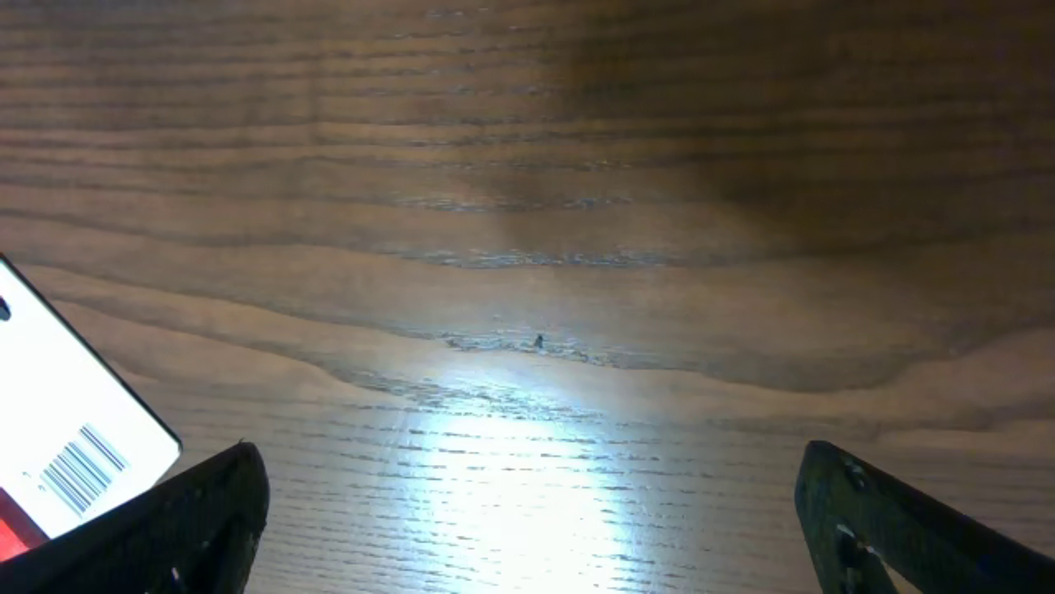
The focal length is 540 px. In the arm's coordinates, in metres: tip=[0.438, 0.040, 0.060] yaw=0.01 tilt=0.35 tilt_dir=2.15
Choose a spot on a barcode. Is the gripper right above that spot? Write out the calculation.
Barcode: at (86, 467)
Going straight down, the gripper lands at: (567, 380)
Offset right in the picture ≈ -0.181 m
Offset up in the picture ≈ -0.045 m
Picture right, in the arm's axes = (cos(yaw), sin(yaw)) = (cos(0.01), sin(0.01)) = (1.000, 0.010)
Picture up, in the arm's axes = (-sin(yaw), cos(yaw)) = (-0.010, 1.000)
Move = offset right · picture right + offset up · picture up = -0.181 · (1.000, 0.010) + (-0.045) · (-0.010, 1.000) = (-0.181, -0.047) m
Target = tip + move = (0.438, 0.040) + (-0.181, -0.047) = (0.257, -0.007) m
Length of the move = √((-0.181)² + (-0.047)²) = 0.187 m
Lined up (within 0.02 m)? 0.187 ≥ 0.02, so no
